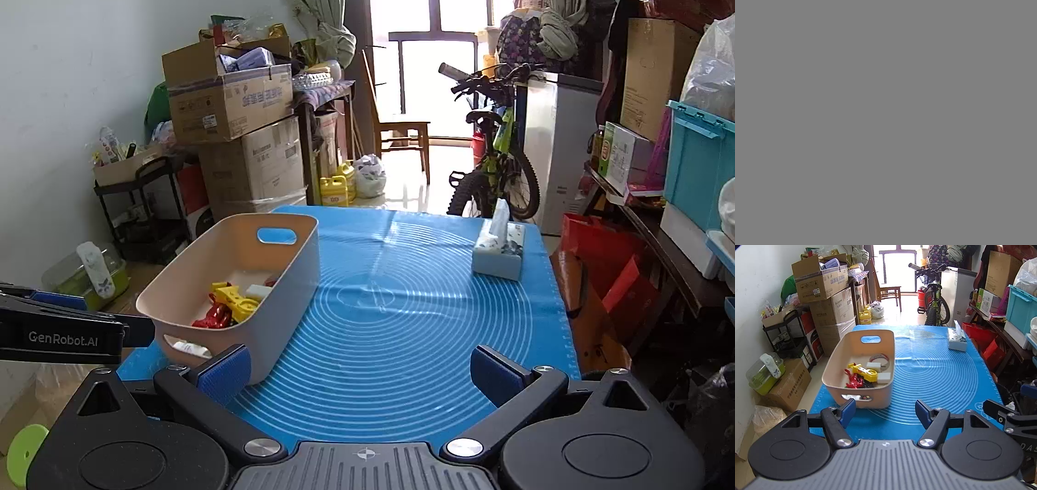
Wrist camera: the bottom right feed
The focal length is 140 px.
Which one is closer to the lens, the tape roll at x=880, y=356 or the blue mat at x=938, y=376, in this image?
The blue mat
Does the camera see pixel x=936, y=266 at a greater distance than the yellow toy at x=867, y=373? True or false?
True
What is the Euclidean distance between pixel x=852, y=253 and the yellow toy at x=867, y=373?
76.3 inches
Tell me the distance between the camera and the beige plastic bin at x=840, y=358.
19.5 inches
How far does the tissue box at x=957, y=339 lie from the point of view of this shot?
22.7 inches
